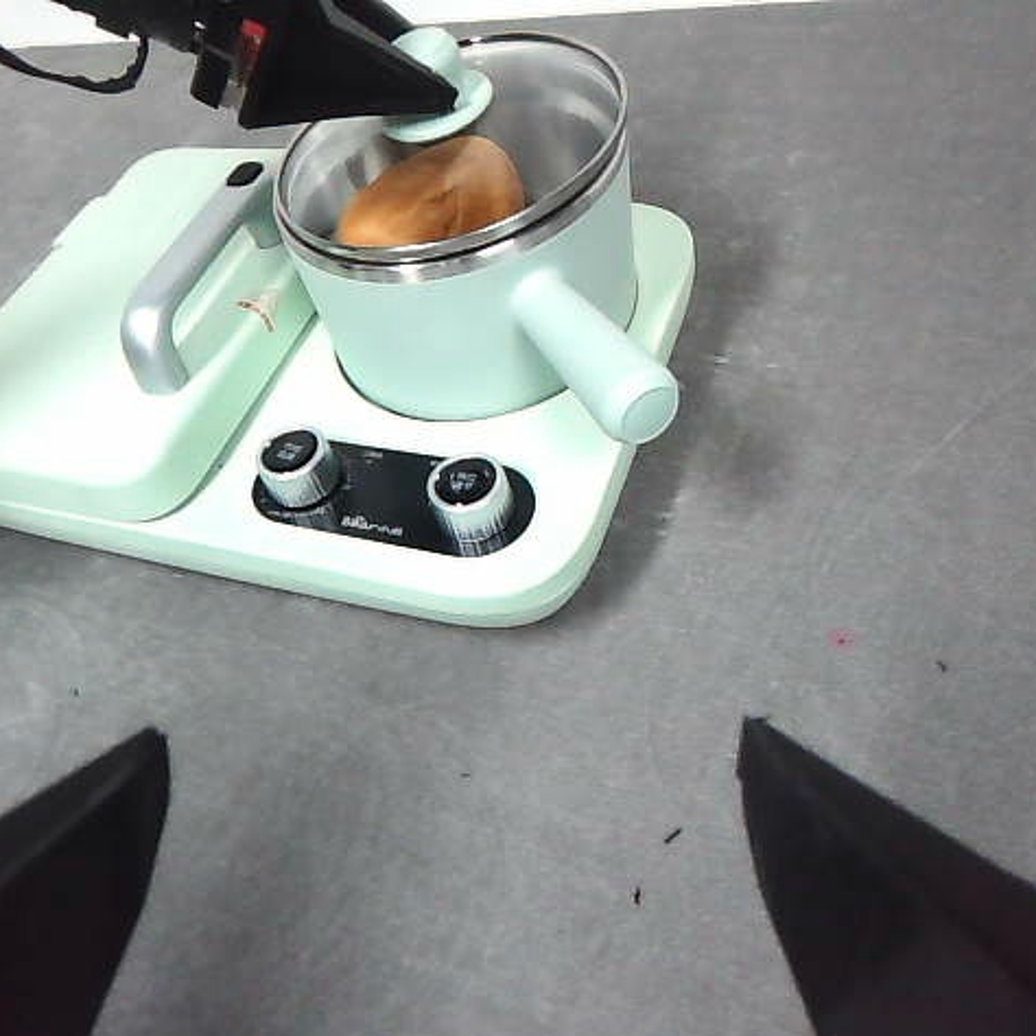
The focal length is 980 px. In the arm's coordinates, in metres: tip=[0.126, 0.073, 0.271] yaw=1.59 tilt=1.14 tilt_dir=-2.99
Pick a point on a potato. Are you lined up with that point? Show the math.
Potato: at (429, 193)
Going straight down, the gripper lands: below the picture
Gap right in the picture ≈ -0.041 m
Gap up in the picture ≈ 0.334 m
Picture right, in the arm's axes = (cos(yaw), sin(yaw)) = (cos(1.59), sin(1.59)) = (-0.019, 1.000)
Picture up, in the arm's axes = (-sin(yaw), cos(yaw)) = (-1.000, -0.019)
Move = gap right × picture right + gap up × picture up = -0.041 × (-0.019, 1.000) + 0.334 × (-1.000, -0.019) = (-0.333, -0.047) m
New position = tip + move = (0.126, 0.073) + (-0.333, -0.047) = (-0.207, 0.026) m
Length of the move = √((-0.333)² + (-0.047)²) = 0.336 m
Lined up (within 0.02 m)? 0.336 ≥ 0.02, so no
